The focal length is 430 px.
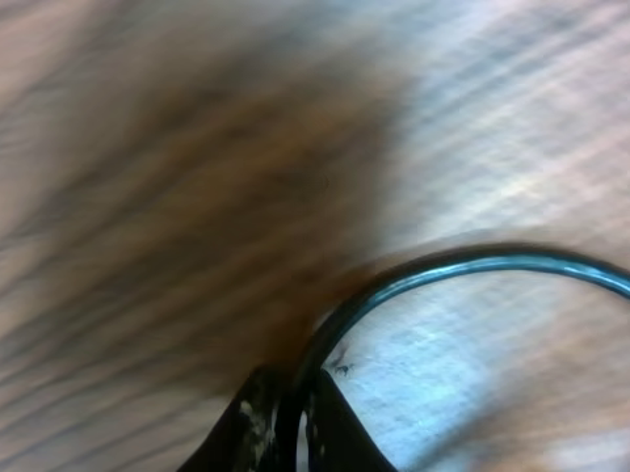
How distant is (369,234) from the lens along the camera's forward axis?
86 mm

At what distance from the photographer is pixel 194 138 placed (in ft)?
0.259

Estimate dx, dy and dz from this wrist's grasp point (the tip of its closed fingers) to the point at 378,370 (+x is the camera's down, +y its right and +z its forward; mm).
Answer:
(-4, 20, 0)

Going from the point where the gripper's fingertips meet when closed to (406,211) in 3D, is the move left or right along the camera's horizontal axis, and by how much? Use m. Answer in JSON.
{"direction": "right", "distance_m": 0.024}

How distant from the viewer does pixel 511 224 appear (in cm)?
8.6

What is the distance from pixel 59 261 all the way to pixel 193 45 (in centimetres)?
5.1

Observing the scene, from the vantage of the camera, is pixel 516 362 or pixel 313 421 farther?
pixel 516 362

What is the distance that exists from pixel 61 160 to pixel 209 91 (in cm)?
3.2

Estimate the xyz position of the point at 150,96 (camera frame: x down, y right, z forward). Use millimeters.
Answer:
(-26, -30, 76)

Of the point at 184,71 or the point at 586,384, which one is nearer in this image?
the point at 184,71

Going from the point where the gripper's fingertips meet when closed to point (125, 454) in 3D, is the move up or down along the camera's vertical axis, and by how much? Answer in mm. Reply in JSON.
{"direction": "down", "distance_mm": 19}

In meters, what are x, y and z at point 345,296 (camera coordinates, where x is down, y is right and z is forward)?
(0.013, 0.006, 0.090)

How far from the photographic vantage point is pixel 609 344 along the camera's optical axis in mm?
95

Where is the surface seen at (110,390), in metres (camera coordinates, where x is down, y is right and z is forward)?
(0.036, -0.047, 0.095)

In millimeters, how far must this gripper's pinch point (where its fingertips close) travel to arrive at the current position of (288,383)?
2

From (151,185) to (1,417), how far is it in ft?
0.230

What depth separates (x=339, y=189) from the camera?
0.271ft

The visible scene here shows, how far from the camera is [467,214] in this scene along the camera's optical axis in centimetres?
8.5

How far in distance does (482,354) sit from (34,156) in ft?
0.330

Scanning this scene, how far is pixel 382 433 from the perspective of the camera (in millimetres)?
101

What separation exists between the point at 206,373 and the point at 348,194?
0.051m

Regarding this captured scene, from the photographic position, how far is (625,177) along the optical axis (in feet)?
0.275

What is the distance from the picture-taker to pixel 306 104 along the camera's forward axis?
7.8 centimetres

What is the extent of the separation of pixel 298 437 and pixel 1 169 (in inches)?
3.29

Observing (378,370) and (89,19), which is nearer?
(89,19)
